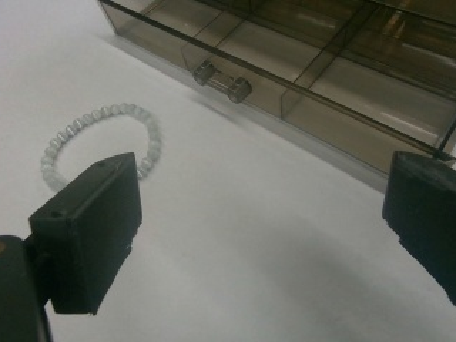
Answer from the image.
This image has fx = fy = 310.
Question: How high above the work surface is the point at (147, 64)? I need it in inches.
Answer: about 0.0 in

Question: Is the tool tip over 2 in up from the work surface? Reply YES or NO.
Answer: NO

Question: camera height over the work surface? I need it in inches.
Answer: about 5.3 in

